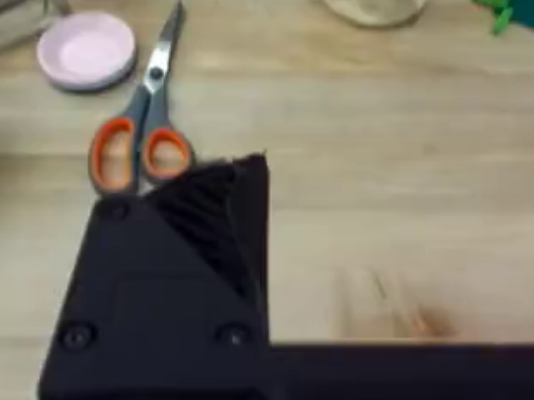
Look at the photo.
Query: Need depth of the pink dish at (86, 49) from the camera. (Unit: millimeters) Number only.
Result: 530
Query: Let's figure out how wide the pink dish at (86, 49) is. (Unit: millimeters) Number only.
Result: 81
